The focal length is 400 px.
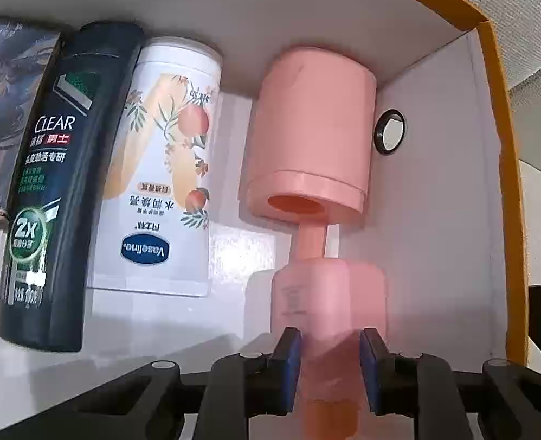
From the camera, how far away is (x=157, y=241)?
168 mm

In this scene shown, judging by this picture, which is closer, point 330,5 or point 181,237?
point 330,5

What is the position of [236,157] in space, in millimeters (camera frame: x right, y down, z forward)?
(-17, -31, 202)

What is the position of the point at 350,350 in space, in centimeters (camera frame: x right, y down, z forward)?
(3.1, 5.2, 15.5)

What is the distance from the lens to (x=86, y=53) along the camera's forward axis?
146 mm

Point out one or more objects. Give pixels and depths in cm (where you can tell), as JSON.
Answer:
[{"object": "white Vaseline bottle", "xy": [166, 183], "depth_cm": 16.7}, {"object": "orange box", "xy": [502, 163], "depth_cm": 12.9}, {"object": "pink dumbbell", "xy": [314, 140], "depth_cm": 16.4}, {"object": "dark Clear shampoo bottle", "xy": [57, 183]}]

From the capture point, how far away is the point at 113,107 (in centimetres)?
15.1

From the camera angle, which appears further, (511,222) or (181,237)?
(181,237)

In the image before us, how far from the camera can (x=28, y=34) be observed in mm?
142

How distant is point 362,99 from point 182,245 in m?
0.103

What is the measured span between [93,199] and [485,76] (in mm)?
159

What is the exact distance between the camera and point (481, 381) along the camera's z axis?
0.277 feet

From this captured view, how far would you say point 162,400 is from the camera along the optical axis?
7.9 cm

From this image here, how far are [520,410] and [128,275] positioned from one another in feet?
0.491

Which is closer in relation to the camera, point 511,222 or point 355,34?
point 511,222

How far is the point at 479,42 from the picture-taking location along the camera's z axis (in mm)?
140

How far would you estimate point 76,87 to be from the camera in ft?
0.466

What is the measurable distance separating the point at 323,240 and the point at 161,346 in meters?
0.092
